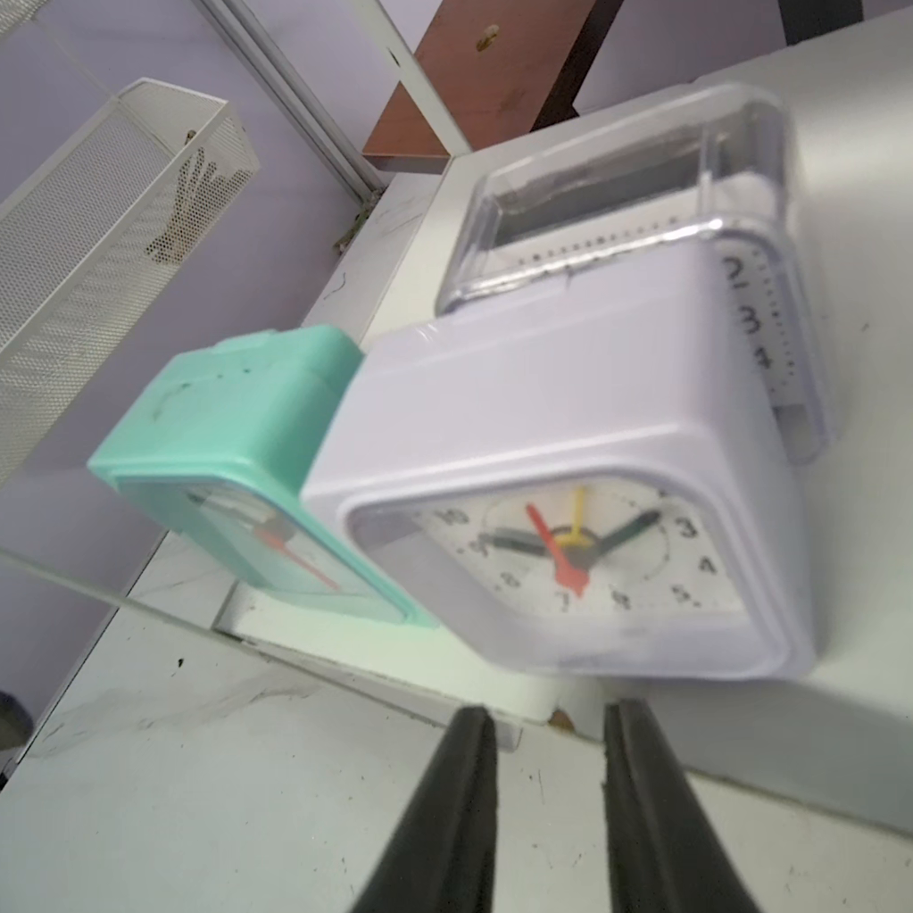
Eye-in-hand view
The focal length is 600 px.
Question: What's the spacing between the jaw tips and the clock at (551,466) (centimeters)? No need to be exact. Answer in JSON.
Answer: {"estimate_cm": 5}

